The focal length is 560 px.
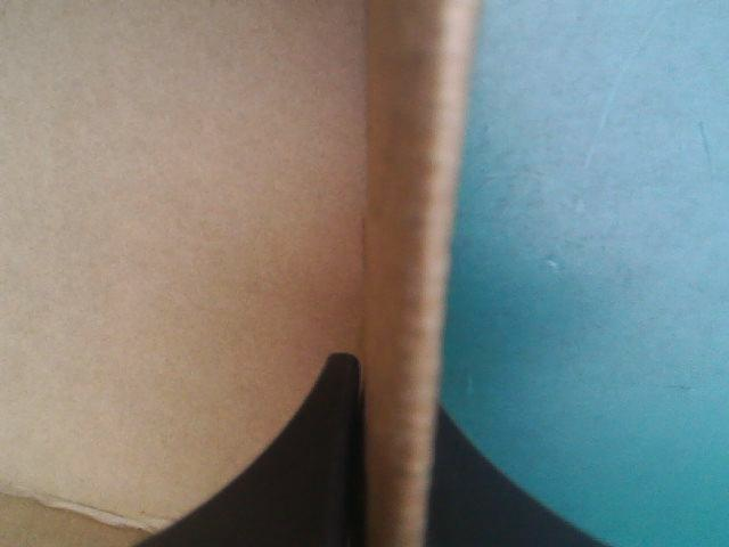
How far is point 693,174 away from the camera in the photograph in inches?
5.50

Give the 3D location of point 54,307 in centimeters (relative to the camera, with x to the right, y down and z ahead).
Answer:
(-8.8, 1.7, 16.2)

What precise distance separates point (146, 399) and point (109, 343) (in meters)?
0.02

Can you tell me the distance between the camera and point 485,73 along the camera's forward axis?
0.14 metres

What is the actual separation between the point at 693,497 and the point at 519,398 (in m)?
0.05

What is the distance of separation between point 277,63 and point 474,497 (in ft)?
0.36

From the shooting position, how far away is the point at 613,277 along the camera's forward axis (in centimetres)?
14.7

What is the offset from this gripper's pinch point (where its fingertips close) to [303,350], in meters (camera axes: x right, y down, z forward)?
(-0.018, -0.004, 0.032)

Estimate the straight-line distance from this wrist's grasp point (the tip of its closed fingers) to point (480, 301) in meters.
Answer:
0.05

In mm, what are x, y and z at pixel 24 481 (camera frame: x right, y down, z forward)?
(-105, 72, 175)

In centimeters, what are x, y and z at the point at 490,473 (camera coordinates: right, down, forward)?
(1.7, 3.0, 7.6)

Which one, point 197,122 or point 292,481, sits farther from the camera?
point 197,122

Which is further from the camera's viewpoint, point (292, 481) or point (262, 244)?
point (262, 244)

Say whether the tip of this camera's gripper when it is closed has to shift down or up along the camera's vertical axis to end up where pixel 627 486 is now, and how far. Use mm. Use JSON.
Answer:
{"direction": "down", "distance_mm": 34}

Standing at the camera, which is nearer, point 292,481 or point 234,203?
point 292,481

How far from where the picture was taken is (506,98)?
0.14 metres

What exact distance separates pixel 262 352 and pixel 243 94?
70 millimetres

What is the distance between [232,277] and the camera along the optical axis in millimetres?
153

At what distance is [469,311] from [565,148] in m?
0.05

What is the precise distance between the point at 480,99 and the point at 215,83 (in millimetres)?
67

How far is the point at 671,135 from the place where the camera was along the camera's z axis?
0.14 meters

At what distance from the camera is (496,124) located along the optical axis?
14.4cm

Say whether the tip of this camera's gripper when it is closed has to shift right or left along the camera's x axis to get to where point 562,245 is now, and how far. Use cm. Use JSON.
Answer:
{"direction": "right", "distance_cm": 5.0}

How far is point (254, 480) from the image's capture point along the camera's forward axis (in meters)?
0.07

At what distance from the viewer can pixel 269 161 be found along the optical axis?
146mm
